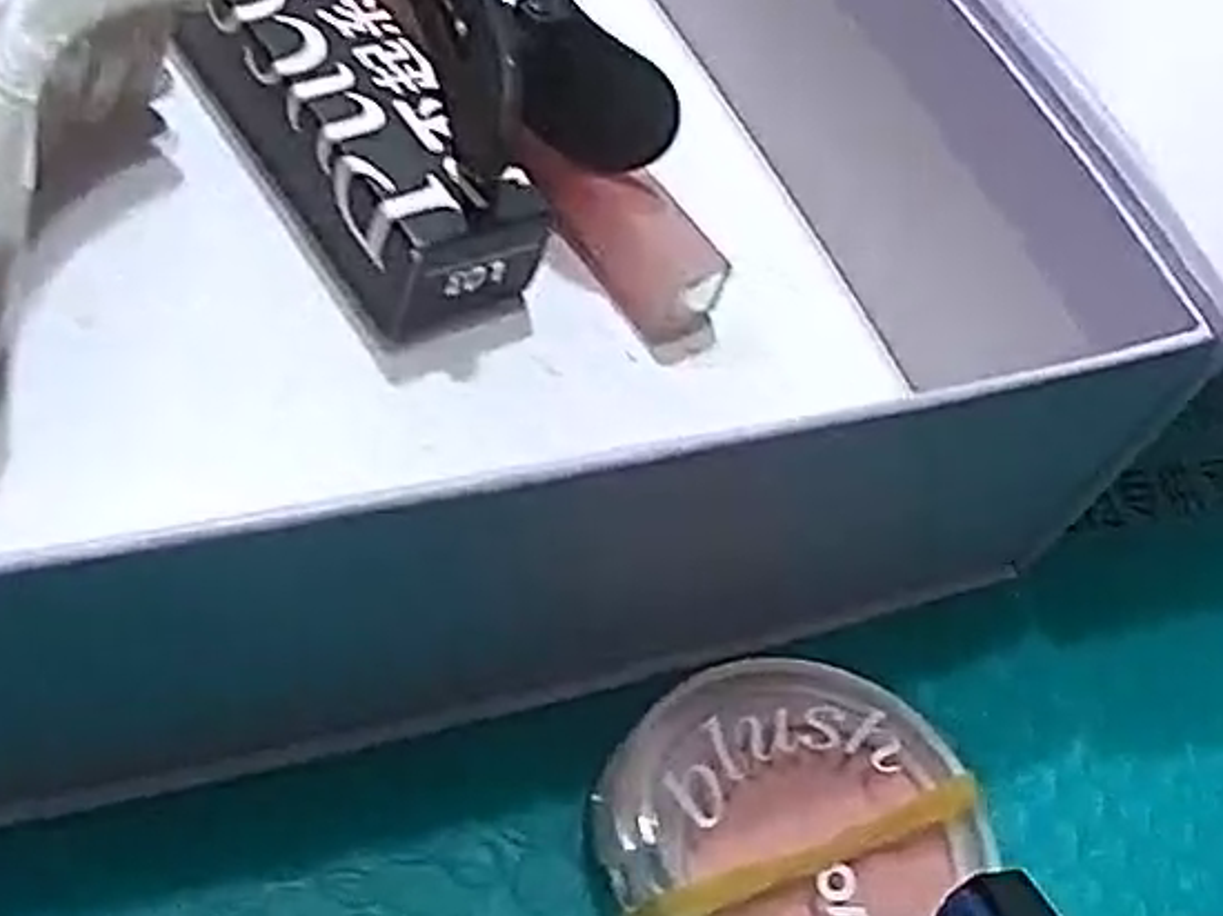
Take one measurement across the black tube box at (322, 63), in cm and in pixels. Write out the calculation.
Physical span ≈ 3.2 cm
Edge pixels: (234, 128), (394, 11)
Span in the image = √((394 − 234)² + (128 − 11)²) = 198 px
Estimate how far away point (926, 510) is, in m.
0.162
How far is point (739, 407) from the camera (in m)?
0.205
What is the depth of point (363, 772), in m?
0.162
